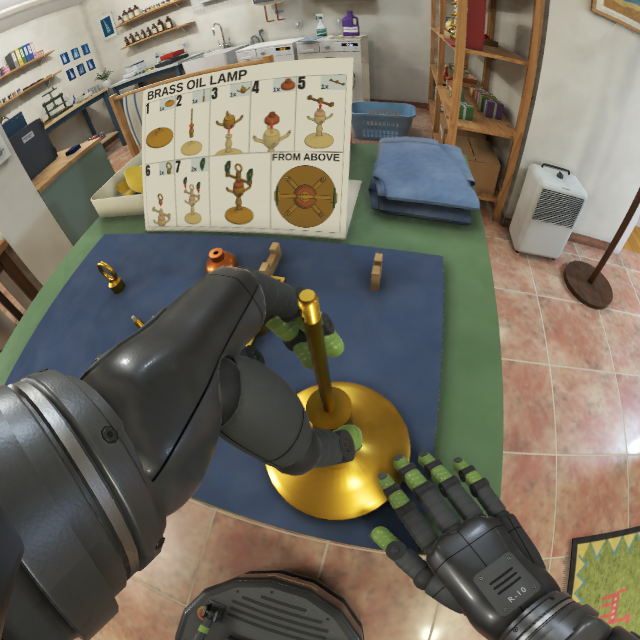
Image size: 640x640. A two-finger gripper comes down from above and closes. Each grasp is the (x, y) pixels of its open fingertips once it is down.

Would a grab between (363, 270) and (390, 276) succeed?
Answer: Yes

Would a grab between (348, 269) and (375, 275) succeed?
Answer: No

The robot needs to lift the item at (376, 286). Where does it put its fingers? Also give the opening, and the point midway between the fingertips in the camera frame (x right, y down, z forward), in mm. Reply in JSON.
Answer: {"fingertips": [[364, 275], [387, 278]], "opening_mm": 32, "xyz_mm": [77, -59, 441]}

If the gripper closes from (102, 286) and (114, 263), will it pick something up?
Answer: Yes

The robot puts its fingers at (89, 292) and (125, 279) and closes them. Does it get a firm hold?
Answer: No

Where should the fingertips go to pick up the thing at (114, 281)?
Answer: [[105, 286], [112, 265]]

